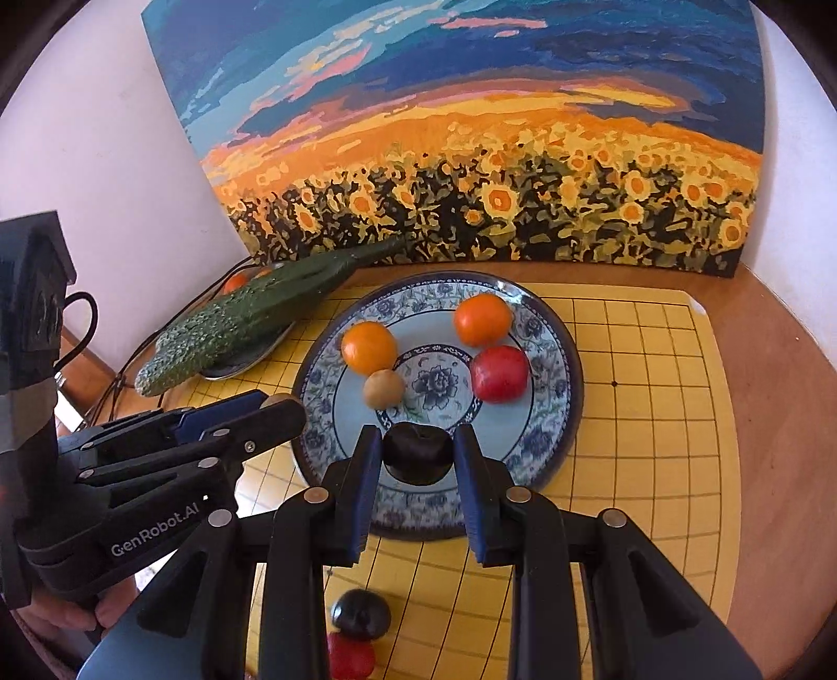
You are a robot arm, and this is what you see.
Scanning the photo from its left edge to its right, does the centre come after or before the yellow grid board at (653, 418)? Before.
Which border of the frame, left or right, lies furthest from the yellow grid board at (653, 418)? Left.
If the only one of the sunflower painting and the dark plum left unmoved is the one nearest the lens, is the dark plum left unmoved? Yes.
